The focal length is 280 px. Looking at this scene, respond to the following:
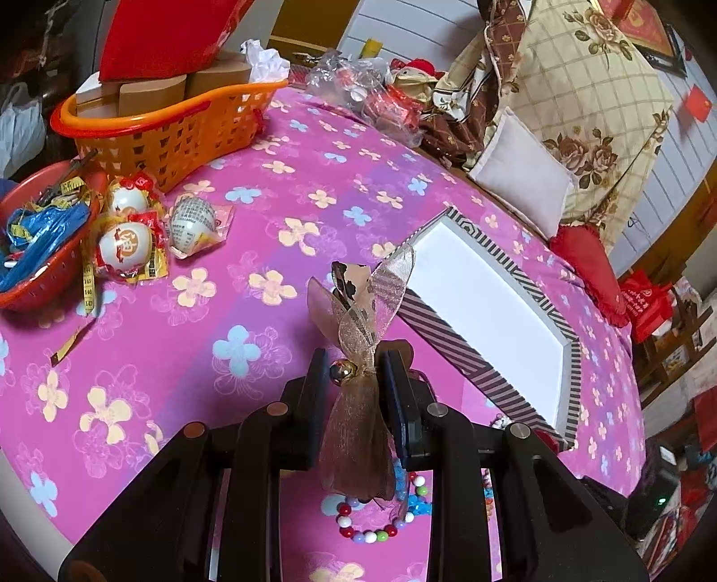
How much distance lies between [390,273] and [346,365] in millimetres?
52

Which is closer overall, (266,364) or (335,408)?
(335,408)

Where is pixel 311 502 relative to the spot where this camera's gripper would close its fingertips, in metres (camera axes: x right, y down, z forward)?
(-0.030, 0.112, 0.021)

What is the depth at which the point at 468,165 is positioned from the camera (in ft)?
2.600

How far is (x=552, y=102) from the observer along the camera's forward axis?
24.51 inches

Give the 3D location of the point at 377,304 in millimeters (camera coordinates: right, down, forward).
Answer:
(11, 6, 134)

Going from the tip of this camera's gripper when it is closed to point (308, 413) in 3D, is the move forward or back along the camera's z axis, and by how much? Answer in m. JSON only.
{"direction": "back", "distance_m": 0.053}

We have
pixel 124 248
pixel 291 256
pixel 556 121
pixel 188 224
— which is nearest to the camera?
pixel 124 248

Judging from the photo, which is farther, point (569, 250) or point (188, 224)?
point (569, 250)

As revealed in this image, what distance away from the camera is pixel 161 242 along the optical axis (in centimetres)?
20.4

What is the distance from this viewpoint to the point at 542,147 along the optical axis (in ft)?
2.538

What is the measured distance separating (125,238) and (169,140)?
0.116 m

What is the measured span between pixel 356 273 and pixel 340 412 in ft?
0.237

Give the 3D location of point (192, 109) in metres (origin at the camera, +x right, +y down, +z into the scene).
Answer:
(-0.154, -0.176, 0.186)

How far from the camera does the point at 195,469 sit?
0.051m

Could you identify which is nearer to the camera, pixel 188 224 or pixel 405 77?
pixel 188 224

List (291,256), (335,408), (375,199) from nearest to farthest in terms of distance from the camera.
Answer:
(335,408) → (291,256) → (375,199)

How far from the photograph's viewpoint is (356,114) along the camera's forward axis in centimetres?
66.5

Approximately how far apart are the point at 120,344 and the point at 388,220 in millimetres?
352

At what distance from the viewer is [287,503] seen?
0.477 feet

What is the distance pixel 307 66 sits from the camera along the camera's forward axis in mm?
661

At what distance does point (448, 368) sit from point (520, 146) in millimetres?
934

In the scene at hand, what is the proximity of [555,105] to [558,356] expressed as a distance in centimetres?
92.2

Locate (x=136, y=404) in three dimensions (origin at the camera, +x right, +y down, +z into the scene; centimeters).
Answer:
(-15.7, 8.0, 14.0)

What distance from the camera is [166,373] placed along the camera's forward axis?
0.164 meters

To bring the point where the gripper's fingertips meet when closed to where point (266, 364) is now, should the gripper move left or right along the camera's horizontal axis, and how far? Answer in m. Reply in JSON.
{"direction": "left", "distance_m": 0.068}

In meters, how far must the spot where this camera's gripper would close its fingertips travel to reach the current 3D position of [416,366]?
0.143
